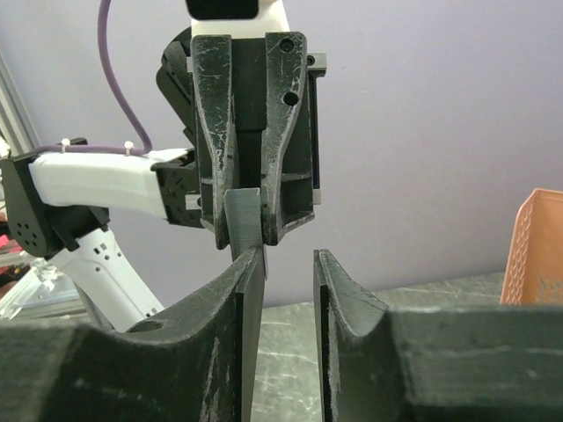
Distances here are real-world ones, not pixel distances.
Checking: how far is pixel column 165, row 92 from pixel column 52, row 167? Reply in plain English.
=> I get 17 centimetres.
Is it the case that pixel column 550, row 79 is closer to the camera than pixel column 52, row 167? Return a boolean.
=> False
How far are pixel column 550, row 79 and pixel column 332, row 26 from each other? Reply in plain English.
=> Close to 42 centimetres.
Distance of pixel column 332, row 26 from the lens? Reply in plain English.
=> I'd say 63 centimetres.
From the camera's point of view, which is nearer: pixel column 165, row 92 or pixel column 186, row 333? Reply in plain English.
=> Pixel column 186, row 333, by the look of it.
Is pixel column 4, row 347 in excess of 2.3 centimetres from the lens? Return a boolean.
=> True
